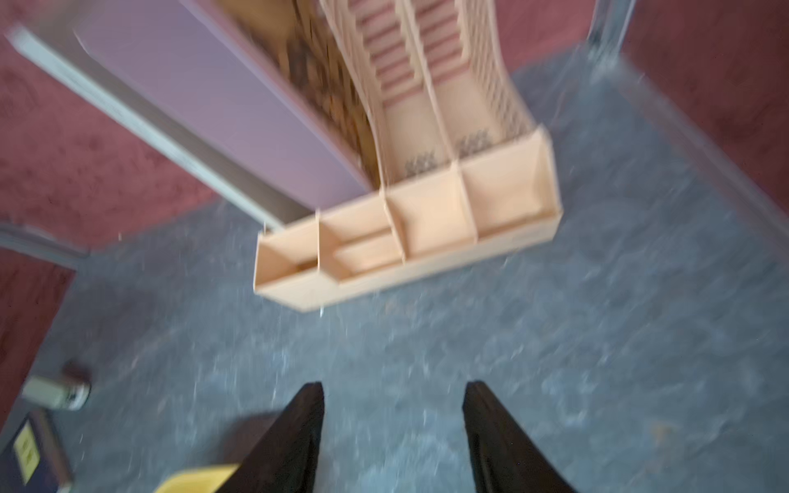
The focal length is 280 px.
Which direction, left or right, aligns the end effector with the tall tan perforated file organizer at (427, 222)? Reply in plain English.

Should be right.

How far is it, along the gripper's heading, from the fingertips to the tall tan perforated file organizer at (427, 222)? Reply in plain English.

About 24.5 centimetres, forward only.

